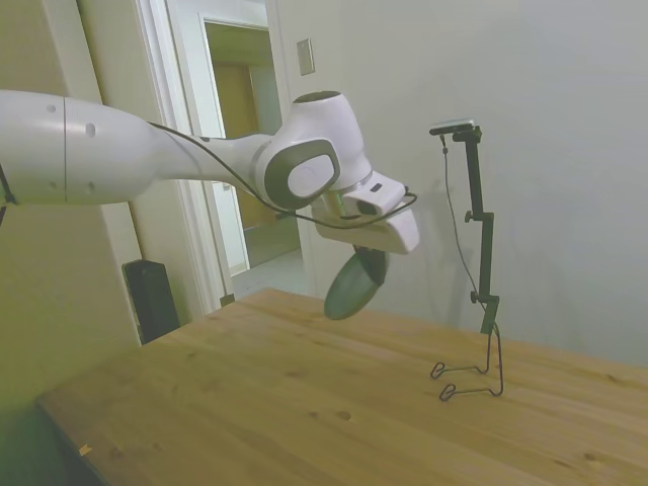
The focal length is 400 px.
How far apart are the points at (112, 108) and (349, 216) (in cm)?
34.9
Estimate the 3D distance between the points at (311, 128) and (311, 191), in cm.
8.4
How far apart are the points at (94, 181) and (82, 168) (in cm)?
1.7
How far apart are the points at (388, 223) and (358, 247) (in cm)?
12.0
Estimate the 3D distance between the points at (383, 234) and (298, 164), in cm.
18.4
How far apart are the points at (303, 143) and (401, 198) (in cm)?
17.3
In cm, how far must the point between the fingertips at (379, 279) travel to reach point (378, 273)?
3.2
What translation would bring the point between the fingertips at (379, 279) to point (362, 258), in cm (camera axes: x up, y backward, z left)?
4.0, 2.7, 3.2
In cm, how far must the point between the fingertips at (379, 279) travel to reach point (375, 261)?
5.9
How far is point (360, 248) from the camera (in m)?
0.689
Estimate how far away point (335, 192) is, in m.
0.593
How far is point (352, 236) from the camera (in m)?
0.671
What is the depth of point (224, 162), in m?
0.589
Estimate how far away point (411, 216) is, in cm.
59.8
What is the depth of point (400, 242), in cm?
59.6
